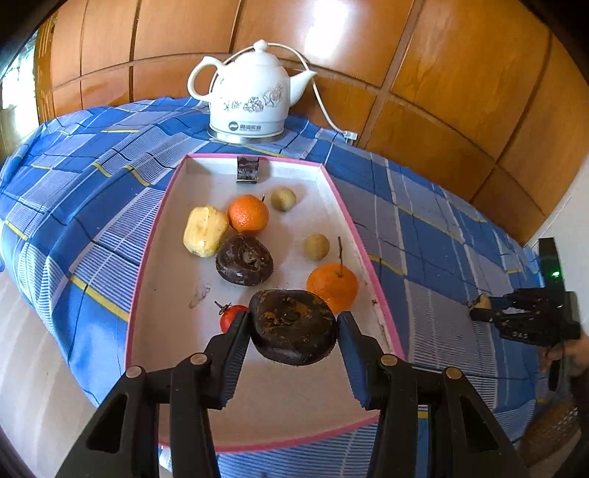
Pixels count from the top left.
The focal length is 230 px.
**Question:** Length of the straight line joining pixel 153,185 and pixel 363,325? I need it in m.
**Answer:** Approximately 0.295 metres.

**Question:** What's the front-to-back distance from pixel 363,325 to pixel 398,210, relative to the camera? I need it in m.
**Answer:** 0.158 metres.

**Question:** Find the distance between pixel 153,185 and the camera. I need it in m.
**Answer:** Looks like 0.246 metres.

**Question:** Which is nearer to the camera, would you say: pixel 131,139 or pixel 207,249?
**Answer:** I'd say pixel 207,249.

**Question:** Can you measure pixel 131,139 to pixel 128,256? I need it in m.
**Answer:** About 0.269 metres, straight-line.

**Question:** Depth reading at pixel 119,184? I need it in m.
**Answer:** 0.211 metres from the camera.

